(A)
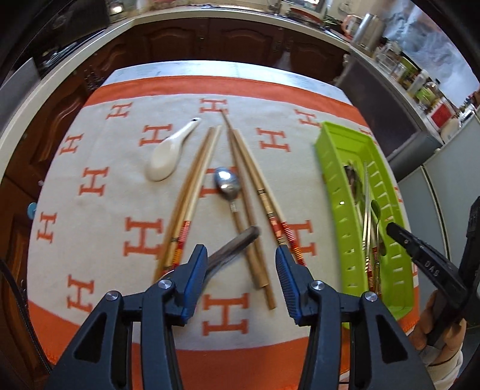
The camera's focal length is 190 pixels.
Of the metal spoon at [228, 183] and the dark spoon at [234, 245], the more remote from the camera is the metal spoon.
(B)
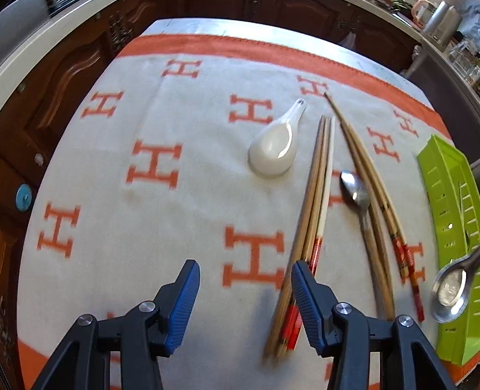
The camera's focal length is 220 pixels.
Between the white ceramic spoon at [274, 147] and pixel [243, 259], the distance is 10 cm.
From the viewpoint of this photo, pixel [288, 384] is 12 cm away.
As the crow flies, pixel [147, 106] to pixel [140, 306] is 20 cm.
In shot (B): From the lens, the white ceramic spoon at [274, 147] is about 19 cm away.
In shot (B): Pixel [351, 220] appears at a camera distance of 18 cm.
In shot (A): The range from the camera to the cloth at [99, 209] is 18 cm.
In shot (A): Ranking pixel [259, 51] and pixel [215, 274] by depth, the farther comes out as pixel [259, 51].
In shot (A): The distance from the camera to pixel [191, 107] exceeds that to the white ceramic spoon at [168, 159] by 6 cm.
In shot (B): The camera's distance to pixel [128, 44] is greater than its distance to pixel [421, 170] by 4 cm.
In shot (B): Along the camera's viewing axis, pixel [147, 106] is 21 cm out.
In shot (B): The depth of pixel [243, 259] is 16 cm.
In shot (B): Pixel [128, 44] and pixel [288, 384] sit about 48 cm from each other.
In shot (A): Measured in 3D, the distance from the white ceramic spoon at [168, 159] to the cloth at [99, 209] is 11 cm.
